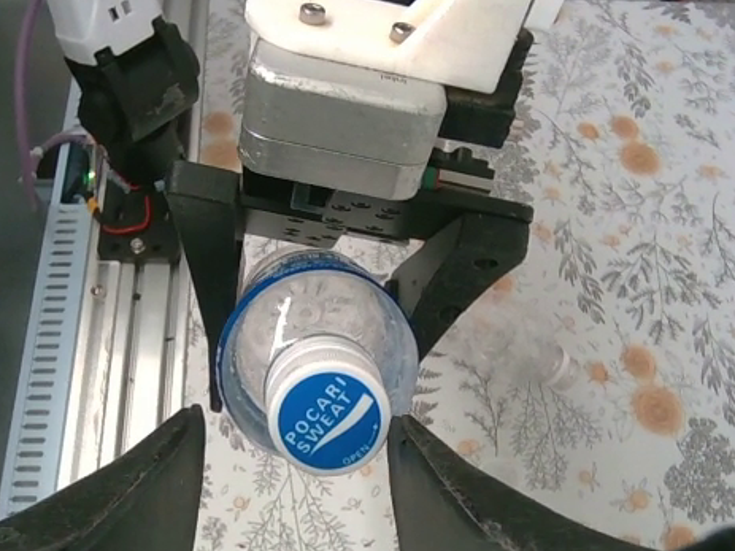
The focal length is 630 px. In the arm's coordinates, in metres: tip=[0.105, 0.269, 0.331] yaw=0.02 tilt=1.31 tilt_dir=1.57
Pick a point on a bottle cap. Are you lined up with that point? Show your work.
Bottle cap: pixel (326, 397)
Where the gripper would land if it went straight down: (295, 427)
Gap right in the picture ≈ 0.007 m
Gap up in the picture ≈ 0.005 m
Picture right, in the arm's axes = (cos(yaw), sin(yaw)) = (cos(0.02), sin(0.02)) = (1.000, 0.020)
Picture up, in the arm's axes = (-sin(yaw), cos(yaw)) = (-0.020, 1.000)
Move = gap right · picture right + gap up · picture up = 0.007 · (1.000, 0.020) + 0.005 · (-0.020, 1.000) = (0.007, 0.005) m
Goal = tip + move = (0.105, 0.269) + (0.007, 0.005) = (0.112, 0.274) m
Distance to move = √(0.007² + 0.005²) = 0.009 m
Lined up (within 0.02 m)? 0.009 < 0.02, so yes
